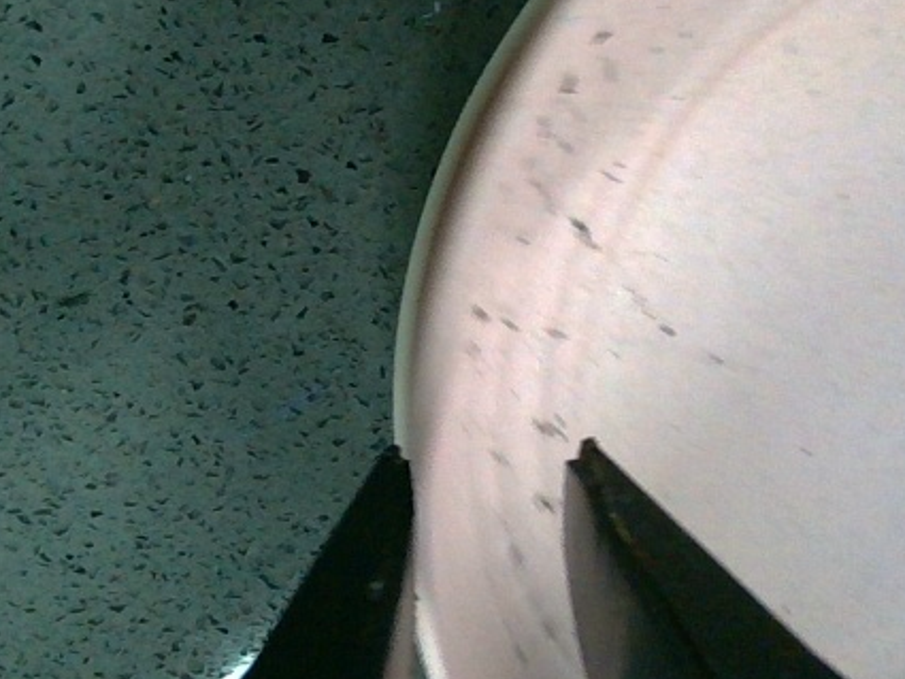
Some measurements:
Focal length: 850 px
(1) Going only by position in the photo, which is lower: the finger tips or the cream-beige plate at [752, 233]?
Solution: In the photo, the finger tips appear lower than the cream-beige plate at [752, 233].
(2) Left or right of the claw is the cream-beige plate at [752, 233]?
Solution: In the photo, the cream-beige plate is found to the right of the gripper.
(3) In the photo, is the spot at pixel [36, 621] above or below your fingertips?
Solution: In the photo, the spot at pixel [36, 621] is below the fingertips.
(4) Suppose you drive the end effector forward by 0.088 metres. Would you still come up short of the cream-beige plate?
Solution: No
